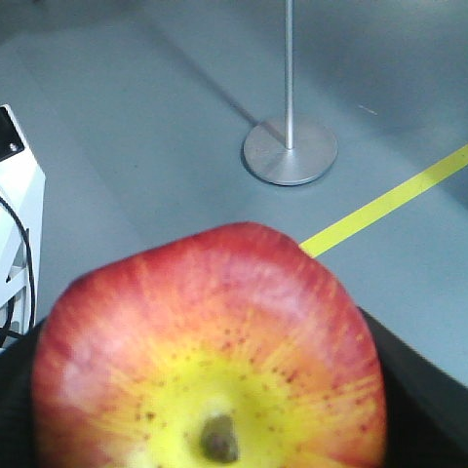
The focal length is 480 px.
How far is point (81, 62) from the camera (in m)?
1.908
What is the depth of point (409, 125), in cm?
149.1
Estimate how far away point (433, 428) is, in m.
0.072
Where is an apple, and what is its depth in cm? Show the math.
Location: (210, 323)
Endpoints: (37, 345), (374, 345)
Span in pixels = 374 - 37 = 337 px
Actual span ≈ 6.2 cm
Depth = focal length * actual span / span in pixels = 480 * 6.2 / 337 = 8.8 cm
